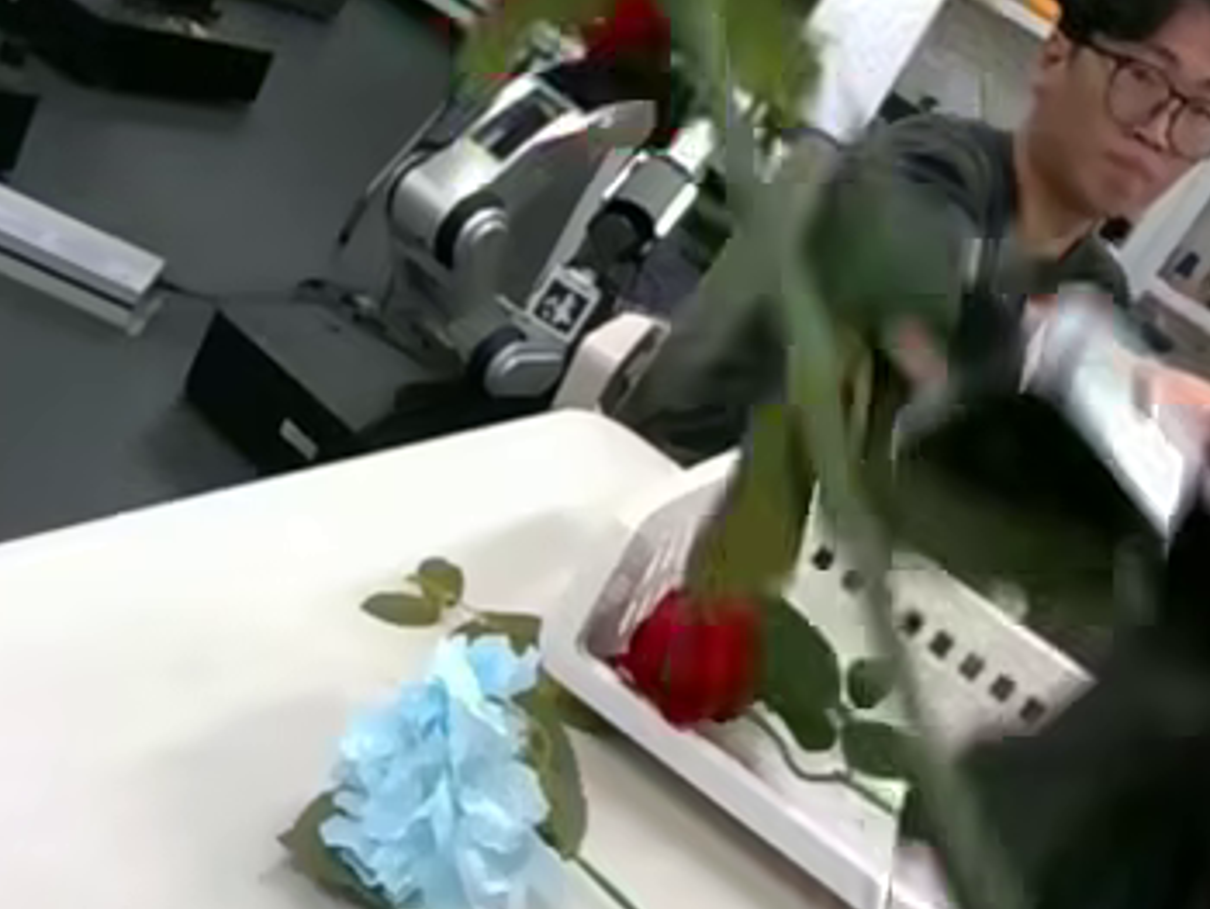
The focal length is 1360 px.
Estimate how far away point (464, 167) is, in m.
2.118
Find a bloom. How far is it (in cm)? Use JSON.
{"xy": [447, 803], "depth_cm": 52.7}
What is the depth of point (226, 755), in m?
0.579
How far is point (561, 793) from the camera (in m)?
0.667
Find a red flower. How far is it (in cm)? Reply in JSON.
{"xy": [682, 658], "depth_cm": 72.1}
